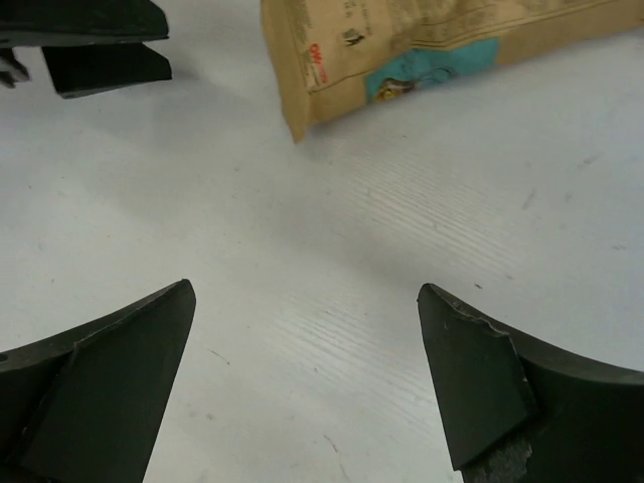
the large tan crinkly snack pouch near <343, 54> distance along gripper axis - 5.9 in
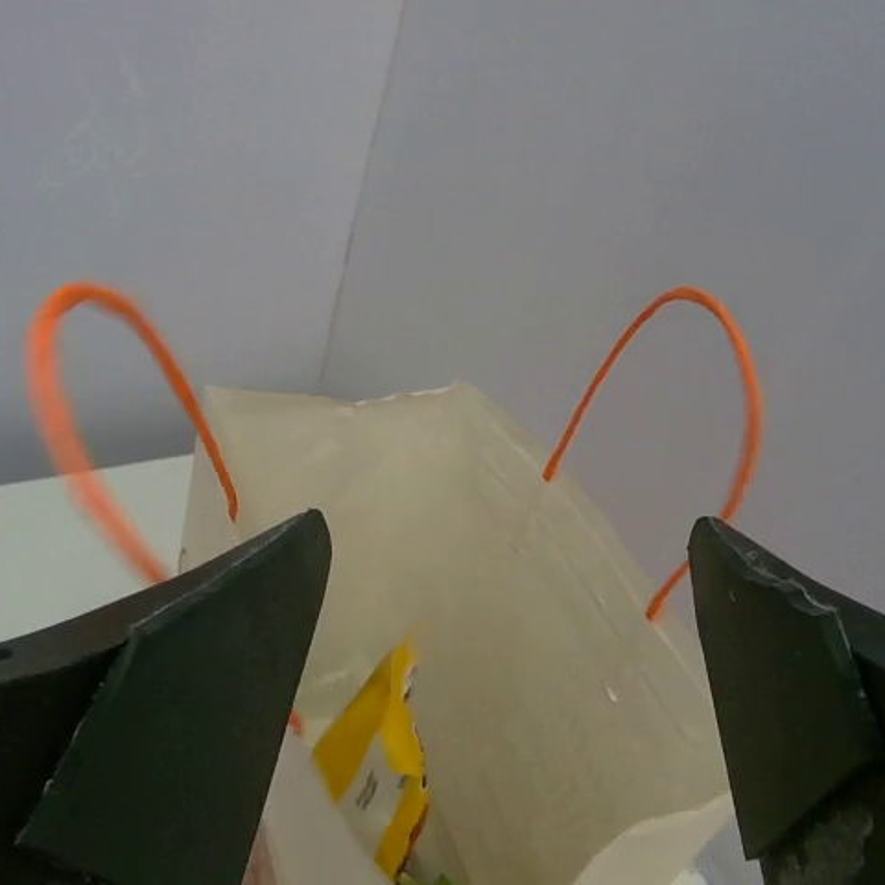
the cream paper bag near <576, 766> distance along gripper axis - 0.2 in
